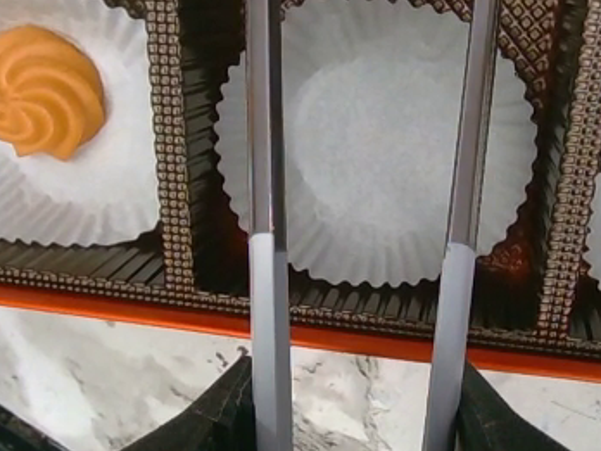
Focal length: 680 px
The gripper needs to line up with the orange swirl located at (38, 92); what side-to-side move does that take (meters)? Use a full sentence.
The horizontal offset in the image from the tool tip to the orange swirl located at (38, 92) is 0.102 m left.
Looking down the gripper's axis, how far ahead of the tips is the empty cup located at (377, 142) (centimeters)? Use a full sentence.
Ignoring sideways offset, the empty cup located at (377, 142) is ahead of the fingertips along the tool axis by 8.6 cm.
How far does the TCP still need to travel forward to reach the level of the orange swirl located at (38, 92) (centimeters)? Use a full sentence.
The approach depth from the fingertips to the orange swirl located at (38, 92) is about 9.9 cm.
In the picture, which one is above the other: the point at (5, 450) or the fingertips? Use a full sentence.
The fingertips appear above the point at (5, 450) in the picture.
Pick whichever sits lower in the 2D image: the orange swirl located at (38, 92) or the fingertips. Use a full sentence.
The fingertips are lower in the 2D image.
